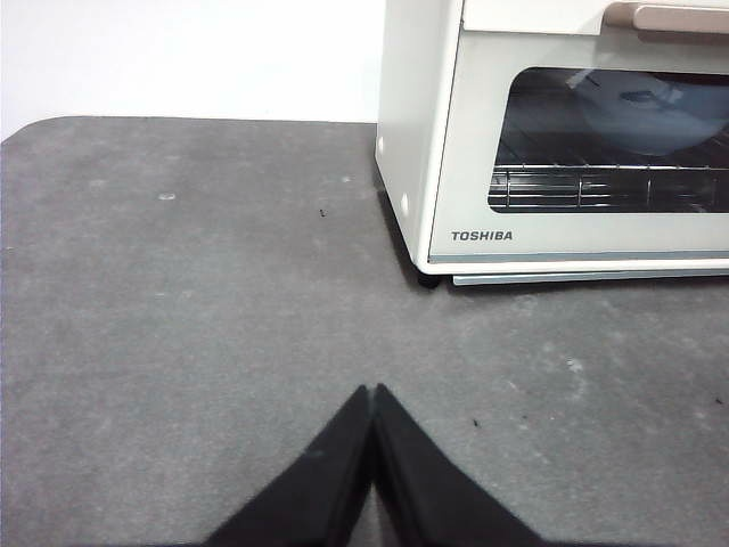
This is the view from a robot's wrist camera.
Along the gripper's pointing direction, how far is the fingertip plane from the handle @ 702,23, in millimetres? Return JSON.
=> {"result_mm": 171}
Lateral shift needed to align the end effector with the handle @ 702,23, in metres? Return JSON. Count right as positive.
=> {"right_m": 0.158}
